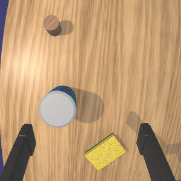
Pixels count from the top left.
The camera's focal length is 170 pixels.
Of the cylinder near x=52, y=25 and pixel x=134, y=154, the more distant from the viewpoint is pixel x=134, y=154.
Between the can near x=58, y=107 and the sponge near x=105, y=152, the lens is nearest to the can.
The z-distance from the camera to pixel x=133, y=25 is 0.40 meters.
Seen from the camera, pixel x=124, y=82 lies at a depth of 0.42 meters.
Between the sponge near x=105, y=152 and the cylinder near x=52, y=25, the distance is 0.32 meters.
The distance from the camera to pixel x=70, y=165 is 0.43 meters.
